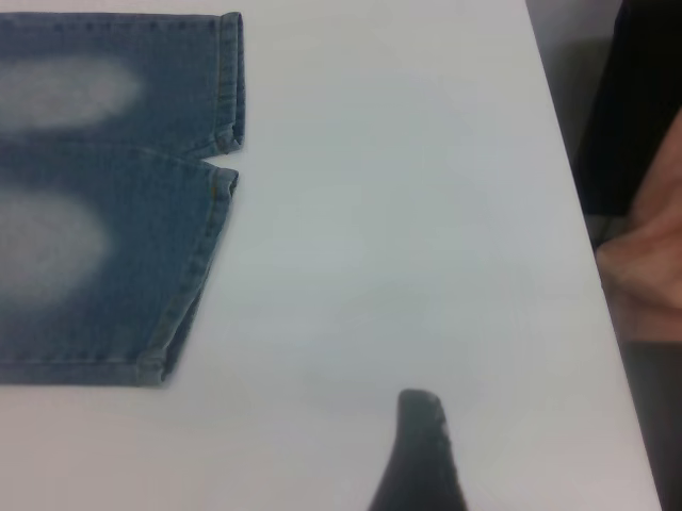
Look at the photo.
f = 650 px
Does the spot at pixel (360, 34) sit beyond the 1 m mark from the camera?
no
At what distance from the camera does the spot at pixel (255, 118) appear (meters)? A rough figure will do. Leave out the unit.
0.57
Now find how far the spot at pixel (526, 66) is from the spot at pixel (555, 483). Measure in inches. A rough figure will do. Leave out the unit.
15
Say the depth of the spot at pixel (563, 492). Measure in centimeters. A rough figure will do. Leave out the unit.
39
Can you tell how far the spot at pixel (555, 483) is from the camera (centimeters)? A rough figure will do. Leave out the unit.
40
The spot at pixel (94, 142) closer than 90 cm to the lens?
yes
